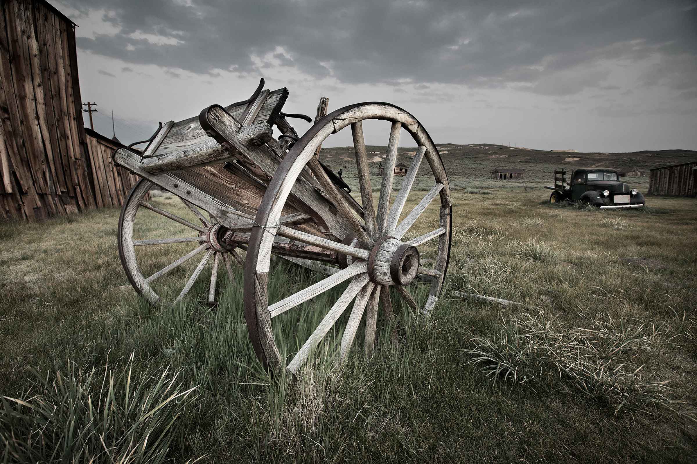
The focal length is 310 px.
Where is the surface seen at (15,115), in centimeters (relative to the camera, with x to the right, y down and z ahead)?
(-719, -253, 670)

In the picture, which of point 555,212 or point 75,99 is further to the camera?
point 555,212

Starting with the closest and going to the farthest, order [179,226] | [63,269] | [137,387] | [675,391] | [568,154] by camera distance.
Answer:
[137,387]
[675,391]
[63,269]
[179,226]
[568,154]

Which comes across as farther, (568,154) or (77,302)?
(568,154)

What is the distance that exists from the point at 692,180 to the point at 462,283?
20.3 meters

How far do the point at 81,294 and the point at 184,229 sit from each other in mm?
4504

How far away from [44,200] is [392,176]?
903cm

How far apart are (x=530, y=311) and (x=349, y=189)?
200 cm

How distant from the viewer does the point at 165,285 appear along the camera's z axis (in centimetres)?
328

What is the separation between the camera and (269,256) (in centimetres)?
142

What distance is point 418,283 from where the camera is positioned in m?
3.32

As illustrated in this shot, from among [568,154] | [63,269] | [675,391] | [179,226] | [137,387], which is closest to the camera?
[137,387]

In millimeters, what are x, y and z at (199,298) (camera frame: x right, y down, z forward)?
(-1427, 639, 2977)

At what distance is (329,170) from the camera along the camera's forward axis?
245 cm

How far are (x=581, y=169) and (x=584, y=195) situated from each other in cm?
120

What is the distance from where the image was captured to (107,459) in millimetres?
1125

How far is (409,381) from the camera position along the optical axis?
5.99ft

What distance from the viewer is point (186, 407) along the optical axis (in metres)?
1.47

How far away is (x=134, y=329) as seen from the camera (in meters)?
2.24

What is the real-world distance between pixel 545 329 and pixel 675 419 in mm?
734

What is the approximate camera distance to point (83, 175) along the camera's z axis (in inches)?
337

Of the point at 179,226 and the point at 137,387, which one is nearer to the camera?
the point at 137,387

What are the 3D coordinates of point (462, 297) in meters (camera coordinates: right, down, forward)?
(1.16, 0.67, 3.14)
